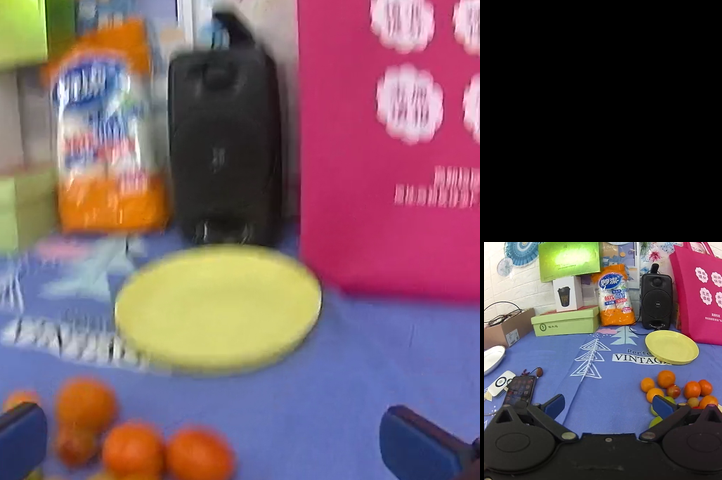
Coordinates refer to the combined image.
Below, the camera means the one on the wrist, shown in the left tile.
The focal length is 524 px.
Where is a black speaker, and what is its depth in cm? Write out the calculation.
Location: (224, 146)
Edge pixels: (168, 130), (281, 126)
Span in the image = √((281 - 168)² + (130 - 126)²) = 113 px
Real span ≈ 12.7 cm
Depth = focal length × real span / span in the image = 524 × 12.7 / 113 = 58.9 cm
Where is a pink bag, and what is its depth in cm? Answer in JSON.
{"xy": [438, 133], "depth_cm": 46.1}
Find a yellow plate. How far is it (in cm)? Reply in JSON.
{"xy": [220, 308], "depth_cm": 49.2}
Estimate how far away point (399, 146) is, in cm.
46.7
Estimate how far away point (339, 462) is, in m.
0.311
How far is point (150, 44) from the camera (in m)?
0.651
